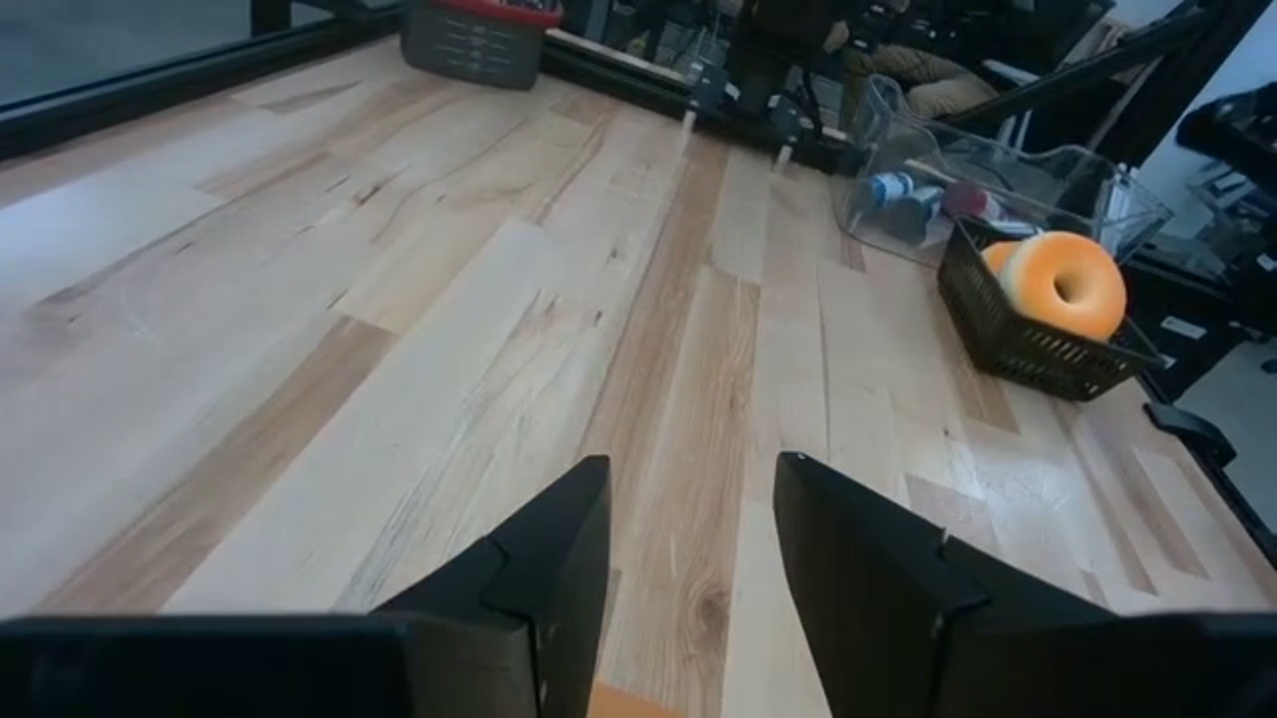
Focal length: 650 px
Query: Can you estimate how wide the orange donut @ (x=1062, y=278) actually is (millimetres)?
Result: 76mm
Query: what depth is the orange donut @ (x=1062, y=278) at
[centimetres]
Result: 42.7cm
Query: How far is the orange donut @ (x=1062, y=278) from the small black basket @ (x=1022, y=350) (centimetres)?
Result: 5.4cm
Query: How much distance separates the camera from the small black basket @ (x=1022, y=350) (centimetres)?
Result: 42.9cm
